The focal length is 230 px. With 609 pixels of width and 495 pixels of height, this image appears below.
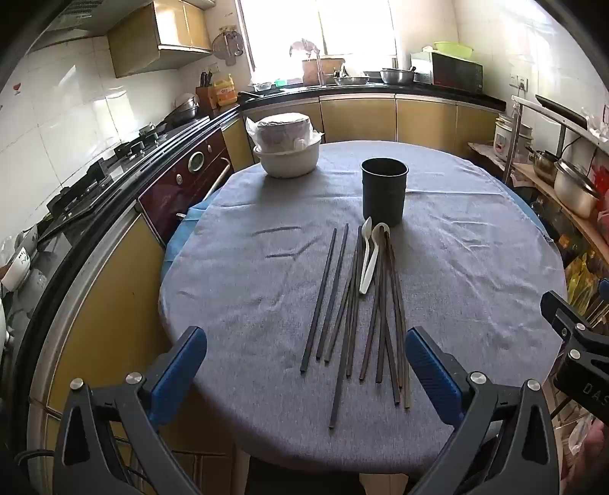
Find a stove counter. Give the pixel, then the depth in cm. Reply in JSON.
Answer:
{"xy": [113, 178], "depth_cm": 39.4}

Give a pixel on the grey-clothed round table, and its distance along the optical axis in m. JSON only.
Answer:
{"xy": [475, 274], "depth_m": 0.287}

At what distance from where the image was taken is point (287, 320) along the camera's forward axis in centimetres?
29.3

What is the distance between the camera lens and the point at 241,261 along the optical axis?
1.260ft

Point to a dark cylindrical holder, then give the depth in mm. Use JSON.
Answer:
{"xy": [383, 191], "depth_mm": 342}

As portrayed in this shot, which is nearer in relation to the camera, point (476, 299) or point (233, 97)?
point (476, 299)

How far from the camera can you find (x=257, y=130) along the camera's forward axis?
1.646ft

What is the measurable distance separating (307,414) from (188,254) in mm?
356

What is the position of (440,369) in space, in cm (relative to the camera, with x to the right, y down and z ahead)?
(5.3, 4.1, 7.2)

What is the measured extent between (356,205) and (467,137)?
1306 millimetres

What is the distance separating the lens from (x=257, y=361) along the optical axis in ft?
0.847

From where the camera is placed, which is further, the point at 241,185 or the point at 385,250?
the point at 241,185

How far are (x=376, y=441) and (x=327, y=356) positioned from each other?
0.114 m

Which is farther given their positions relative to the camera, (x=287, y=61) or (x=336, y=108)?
(x=287, y=61)

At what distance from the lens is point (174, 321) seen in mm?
314

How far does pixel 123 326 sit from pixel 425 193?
663 mm

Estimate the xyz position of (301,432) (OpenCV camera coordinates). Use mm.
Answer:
(-3, 175, 193)

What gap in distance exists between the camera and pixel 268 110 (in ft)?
3.449

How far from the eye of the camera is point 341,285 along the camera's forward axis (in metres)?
0.318

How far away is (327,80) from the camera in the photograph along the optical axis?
4.048ft
